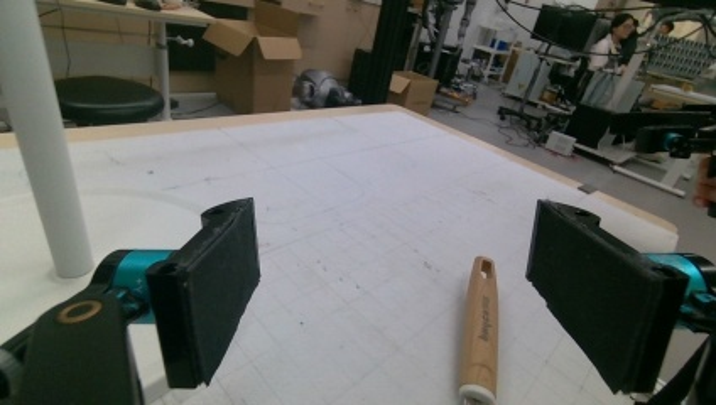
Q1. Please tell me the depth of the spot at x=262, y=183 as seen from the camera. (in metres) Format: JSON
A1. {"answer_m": 0.389}

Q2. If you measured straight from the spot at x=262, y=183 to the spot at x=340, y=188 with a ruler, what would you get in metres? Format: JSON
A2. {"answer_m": 0.085}

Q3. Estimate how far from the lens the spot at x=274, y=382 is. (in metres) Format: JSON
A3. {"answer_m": 0.199}

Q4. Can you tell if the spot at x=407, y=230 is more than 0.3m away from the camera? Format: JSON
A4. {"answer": true}

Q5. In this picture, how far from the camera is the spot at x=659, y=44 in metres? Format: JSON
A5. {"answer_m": 3.255}

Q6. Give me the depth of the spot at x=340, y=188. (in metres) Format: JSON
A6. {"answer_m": 0.412}

